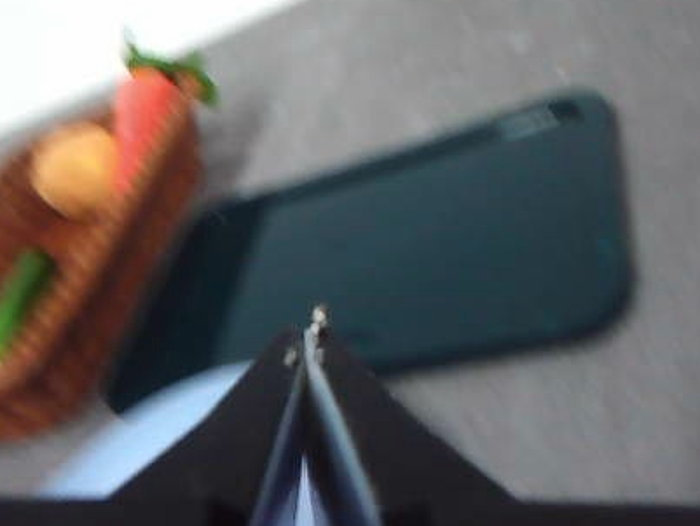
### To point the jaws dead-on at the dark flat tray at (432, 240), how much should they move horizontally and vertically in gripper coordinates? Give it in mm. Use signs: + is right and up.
61, -84

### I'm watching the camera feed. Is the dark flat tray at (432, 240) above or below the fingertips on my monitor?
above

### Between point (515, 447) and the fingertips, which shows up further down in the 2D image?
point (515, 447)

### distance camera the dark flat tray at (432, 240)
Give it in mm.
378

